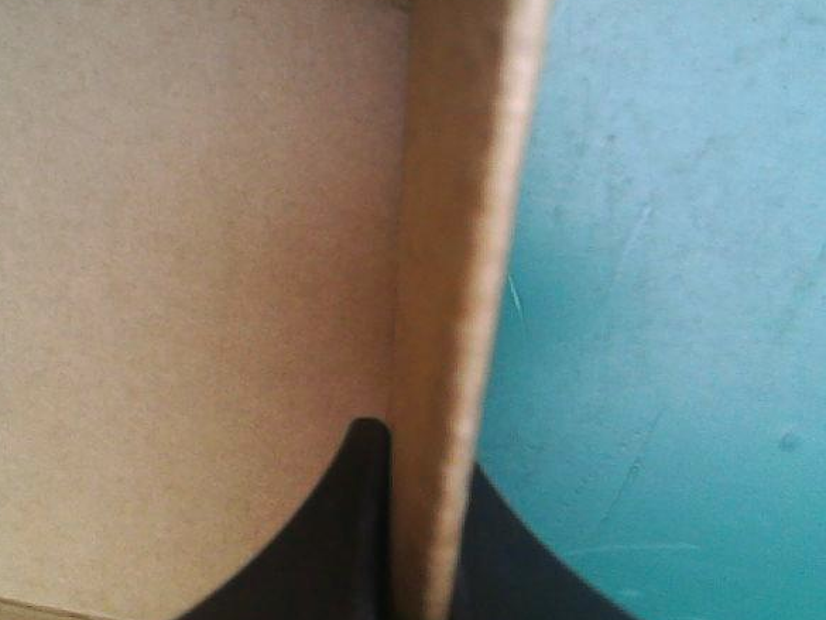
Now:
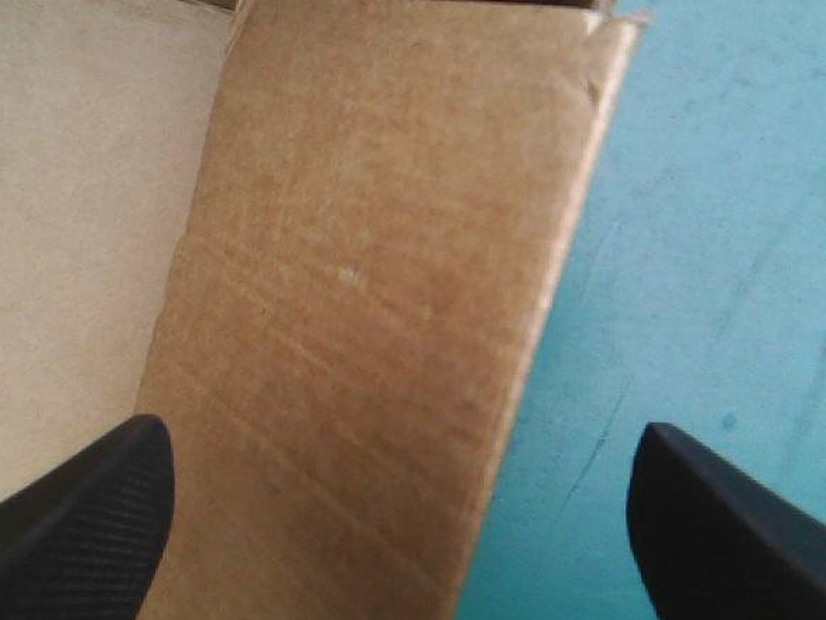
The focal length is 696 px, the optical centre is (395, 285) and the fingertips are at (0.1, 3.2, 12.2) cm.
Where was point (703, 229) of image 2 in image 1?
[758, 211]
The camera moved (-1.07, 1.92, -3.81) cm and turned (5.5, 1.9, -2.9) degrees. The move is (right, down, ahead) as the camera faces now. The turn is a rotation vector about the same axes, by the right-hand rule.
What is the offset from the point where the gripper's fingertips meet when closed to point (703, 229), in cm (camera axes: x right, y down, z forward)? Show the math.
In image 1: (758, 211)
Lens distortion: small
With the camera's turn undone = (758, 211) rotated by (-5.5, -1.9, 2.9) degrees = (729, 296)
Disparity in y = 296 - 229 = 67 px
Pixels from centre = 296 - 285 = 11 px
Depth = (focal length * move down - pixels from centre * move ahead) / disparity = (696 * 1.92 - 11 * (-3.81)) / 67 = (1336.32 - (-41.91)) / 67 = 1378.23 / 67 = 20.6 cm
Right of the camera = (x - centre x) * depth / focal length = (703 - 395) * 20.6 / 696 = 9.1 cm
Down from the camera = (y - centre y) * depth / focal length = (229 - 285) * 20.6 / 696 = -1.7 cm
Offset = (right, down, depth) - fingertips = (9.1, -1.7, 20.6) - (0.1, 3.2, 12.2) = (9.0, -4.9, 8.4) cm
Between the fingers? no
